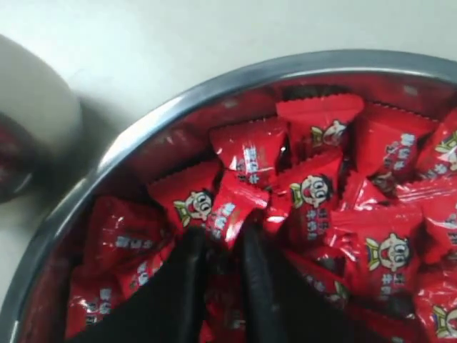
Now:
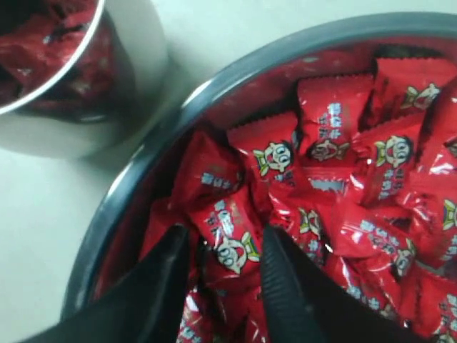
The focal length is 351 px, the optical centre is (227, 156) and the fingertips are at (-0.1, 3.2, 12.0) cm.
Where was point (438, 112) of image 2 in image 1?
[358, 145]
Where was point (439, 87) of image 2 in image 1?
[345, 123]
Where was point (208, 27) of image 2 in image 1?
[130, 83]
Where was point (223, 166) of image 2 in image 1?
[139, 226]
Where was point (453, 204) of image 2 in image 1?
[375, 242]
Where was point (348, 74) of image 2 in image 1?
[259, 119]
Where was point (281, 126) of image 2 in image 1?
[202, 175]
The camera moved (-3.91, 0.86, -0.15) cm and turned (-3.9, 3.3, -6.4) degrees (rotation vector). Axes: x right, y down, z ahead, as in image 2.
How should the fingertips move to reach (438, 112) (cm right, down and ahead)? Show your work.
Same point in image 1: (358, 145)
Lens distortion: small
With the camera's turn undone = (358, 145) rotated by (3.9, -3.3, 6.4) degrees = (338, 135)
Shift in x = 338 - 438 = -100 px
Pixels from centre = 338 - 227 = 111 px
Depth = (focal length · move right - pixels from centre · move ahead) / shift = (351 · (-3.91) - 111 · (-0.15)) / (-100) = (-1372.41 - (-16.65)) / (-100) = -1355.76 / (-100) = 13.6 cm
Right of the camera = (x - centre x) · depth / focal length = (438 - 227) · 13.6 / 351 = 8.2 cm
Down from the camera = (y - centre y) · depth / focal length = (112 - 156) · 13.6 / 351 = -1.7 cm
Offset = (right, down, depth) - fingertips = (8.2, -1.7, 13.6) - (-0.1, 3.2, 12.0) = (8.3, -4.9, 1.6) cm
Is that point where the fingertips would close? no
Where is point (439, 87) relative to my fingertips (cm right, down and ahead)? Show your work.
Same point in image 1: (345, 123)
Lens distortion: small
With the camera's turn undone = (345, 123) rotated by (3.9, -3.3, 6.4) degrees = (328, 112)
Shift in x = 328 - 439 = -111 px
Pixels from centre = 328 - 227 = 101 px
Depth = (focal length · move right - pixels from centre · move ahead) / shift = (351 · (-3.91) - 101 · (-0.15)) / (-111) = (-1372.41 - (-15.15)) / (-111) = -1357.26 / (-111) = 12.2 cm
Right of the camera = (x - centre x) · depth / focal length = (439 - 227) · 12.2 / 351 = 7.4 cm
Down from the camera = (y - centre y) · depth / focal length = (87 - 156) · 12.2 / 351 = -2.4 cm
Offset = (right, down, depth) - fingertips = (7.4, -2.4, 12.2) - (-0.1, 3.2, 12.0) = (7.5, -5.6, 0.2) cm
Is that point where the fingertips would close? no
